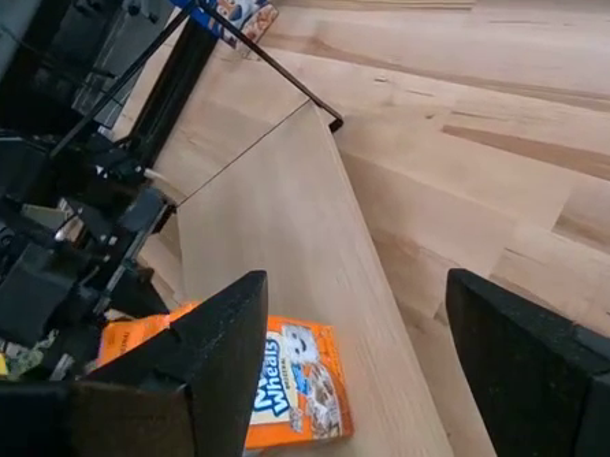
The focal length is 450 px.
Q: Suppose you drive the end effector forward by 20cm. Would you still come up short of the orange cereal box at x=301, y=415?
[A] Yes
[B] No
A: [B] No
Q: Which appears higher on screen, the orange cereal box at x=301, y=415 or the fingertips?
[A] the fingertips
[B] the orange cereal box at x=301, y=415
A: [A] the fingertips
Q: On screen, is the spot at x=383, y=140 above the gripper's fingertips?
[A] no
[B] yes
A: [B] yes
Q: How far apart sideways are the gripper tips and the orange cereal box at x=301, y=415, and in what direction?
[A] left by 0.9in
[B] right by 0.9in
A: [A] left by 0.9in
